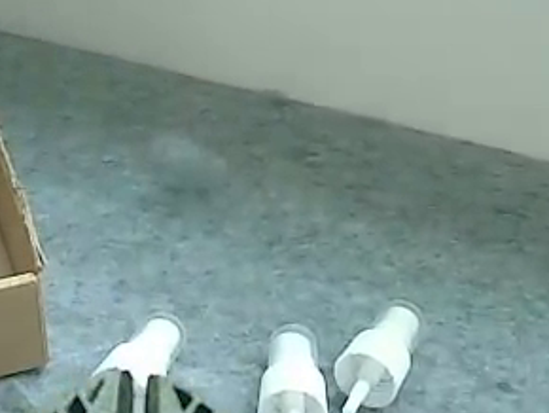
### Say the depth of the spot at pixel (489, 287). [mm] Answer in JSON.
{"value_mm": 365}

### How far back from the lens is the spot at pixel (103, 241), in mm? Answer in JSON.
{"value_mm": 379}

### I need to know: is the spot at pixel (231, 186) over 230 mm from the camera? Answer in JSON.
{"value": true}

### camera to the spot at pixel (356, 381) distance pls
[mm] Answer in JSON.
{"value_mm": 295}

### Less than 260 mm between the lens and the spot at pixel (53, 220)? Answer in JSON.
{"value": false}

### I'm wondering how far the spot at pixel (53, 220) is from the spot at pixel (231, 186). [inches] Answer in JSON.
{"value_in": 3.6}

